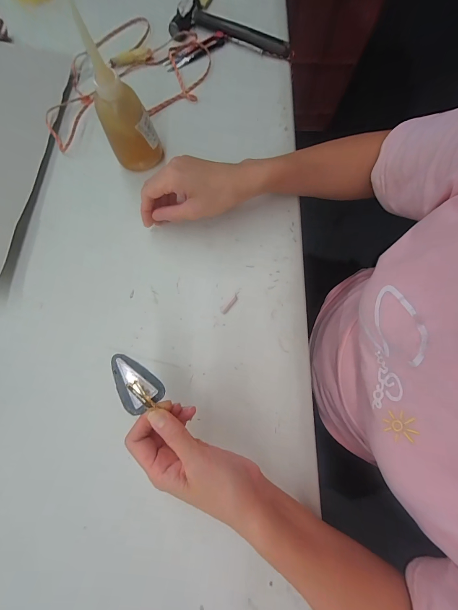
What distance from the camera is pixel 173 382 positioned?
0.337m

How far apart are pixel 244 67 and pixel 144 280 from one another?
36.9 cm

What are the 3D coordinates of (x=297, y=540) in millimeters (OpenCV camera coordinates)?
(61, 209, 237)

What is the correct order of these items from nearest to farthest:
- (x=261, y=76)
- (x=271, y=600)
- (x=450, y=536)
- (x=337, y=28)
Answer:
1. (x=450, y=536)
2. (x=271, y=600)
3. (x=261, y=76)
4. (x=337, y=28)

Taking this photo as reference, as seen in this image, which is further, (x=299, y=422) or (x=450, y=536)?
(x=299, y=422)

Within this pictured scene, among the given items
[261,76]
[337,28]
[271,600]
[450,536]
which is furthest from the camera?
[337,28]

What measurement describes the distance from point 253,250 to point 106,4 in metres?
0.629

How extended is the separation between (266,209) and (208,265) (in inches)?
4.59

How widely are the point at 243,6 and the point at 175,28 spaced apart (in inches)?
5.50

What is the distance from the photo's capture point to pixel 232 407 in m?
0.334

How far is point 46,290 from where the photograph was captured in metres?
0.365

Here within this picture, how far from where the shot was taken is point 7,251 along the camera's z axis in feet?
1.205

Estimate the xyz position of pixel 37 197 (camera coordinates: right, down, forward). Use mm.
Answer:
(-274, -154, 384)

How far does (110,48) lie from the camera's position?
0.477 metres

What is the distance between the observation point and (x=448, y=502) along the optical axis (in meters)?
0.216

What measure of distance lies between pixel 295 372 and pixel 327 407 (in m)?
0.145

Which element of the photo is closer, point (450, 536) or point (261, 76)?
point (450, 536)

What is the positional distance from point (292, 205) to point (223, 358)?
23.2cm

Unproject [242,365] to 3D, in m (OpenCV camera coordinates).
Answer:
(0.017, 0.078, 0.343)

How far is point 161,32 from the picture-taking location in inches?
22.60

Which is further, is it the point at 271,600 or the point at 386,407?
the point at 271,600

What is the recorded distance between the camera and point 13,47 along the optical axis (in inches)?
16.58

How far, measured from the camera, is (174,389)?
1.098ft
